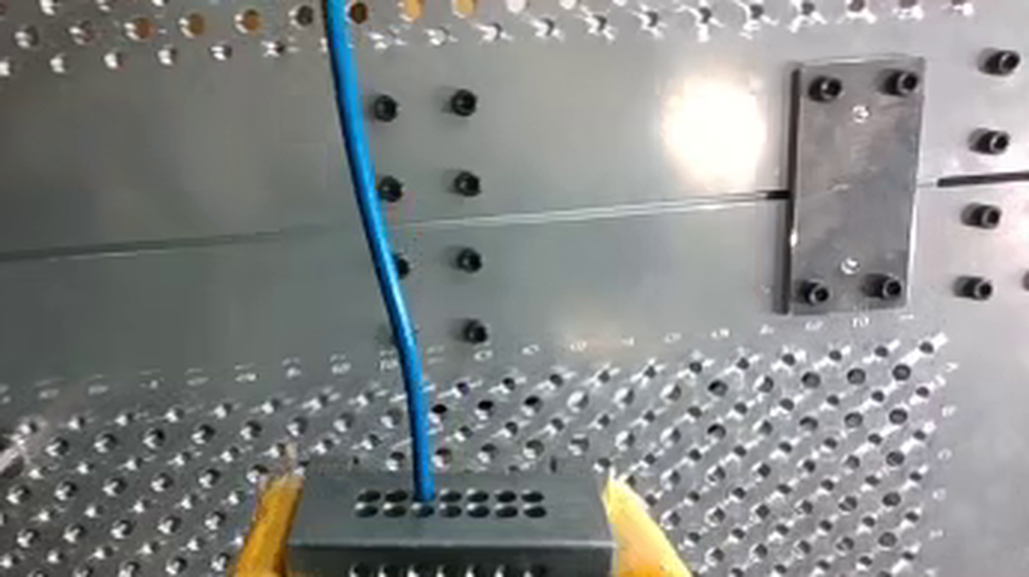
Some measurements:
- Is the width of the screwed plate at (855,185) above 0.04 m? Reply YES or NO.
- YES.
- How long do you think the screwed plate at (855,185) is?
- About 0.098 m, I think.
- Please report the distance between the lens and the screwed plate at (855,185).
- I'd estimate 0.359 m.
